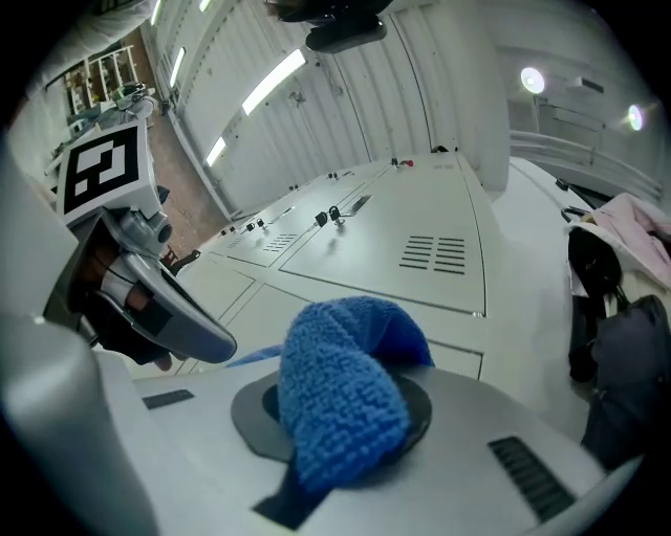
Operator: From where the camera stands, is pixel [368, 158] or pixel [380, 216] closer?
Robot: pixel [380, 216]
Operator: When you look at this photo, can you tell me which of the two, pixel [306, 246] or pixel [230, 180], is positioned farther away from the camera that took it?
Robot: pixel [230, 180]
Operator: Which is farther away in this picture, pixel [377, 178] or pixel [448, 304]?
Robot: pixel [377, 178]
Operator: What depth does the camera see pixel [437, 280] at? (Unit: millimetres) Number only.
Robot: 134
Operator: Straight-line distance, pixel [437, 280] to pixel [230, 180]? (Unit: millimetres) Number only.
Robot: 5110
